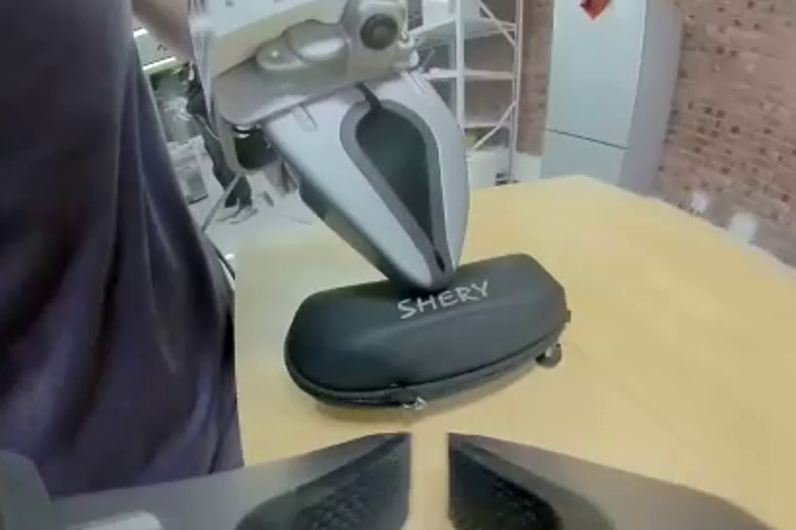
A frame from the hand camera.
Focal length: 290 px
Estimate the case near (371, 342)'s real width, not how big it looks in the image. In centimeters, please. Best guess: 4.9cm.
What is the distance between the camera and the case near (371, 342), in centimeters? About 12.7cm from the camera.
